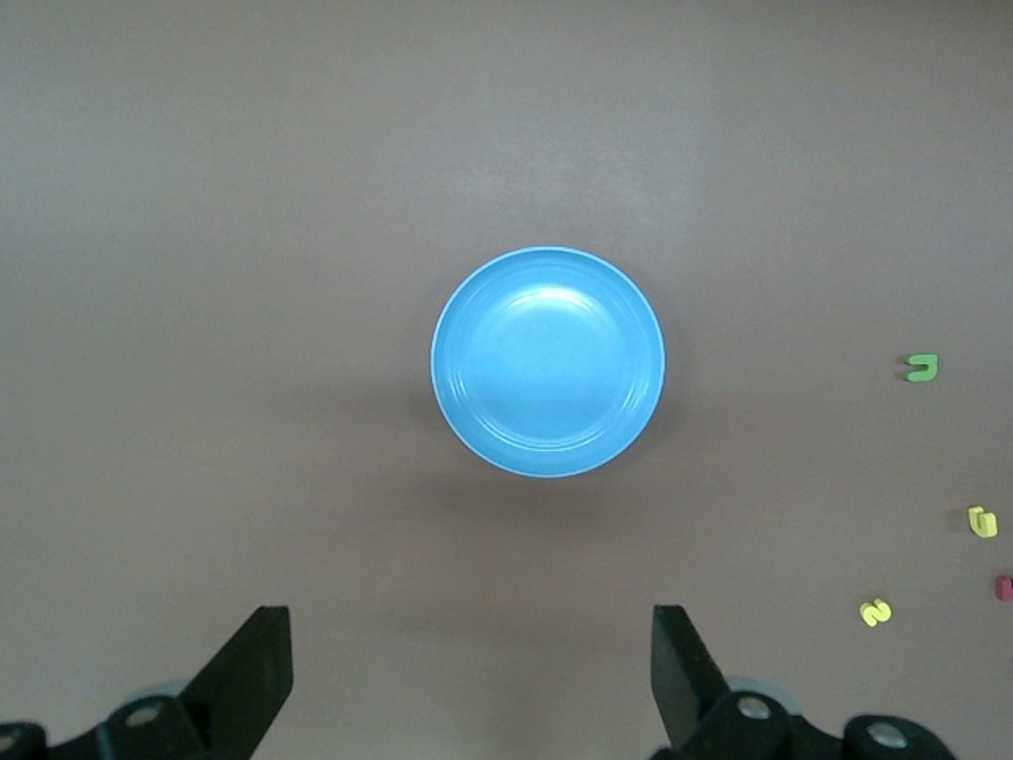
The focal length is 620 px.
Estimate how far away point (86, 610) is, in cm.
60.6
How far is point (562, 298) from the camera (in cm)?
52.7
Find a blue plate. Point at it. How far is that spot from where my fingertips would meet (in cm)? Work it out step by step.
Where the fingertips would meet: at (472, 618), depth ≈ 16.4 cm
Blue plate: at (546, 341), depth ≈ 53.4 cm
Forward = object depth - fingertip depth = 53.4 - 16.4 = 37.0 cm
Right of the fingertips ≈ 4.1 cm
Down from the fingertips ≈ -10.2 cm
Distance = sqrt(forward^2 + right^2 + down^2) = sqrt(37.0^2 + 4.1^2 + (-10.2)^2) = 38.6 cm
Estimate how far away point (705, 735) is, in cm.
9.8
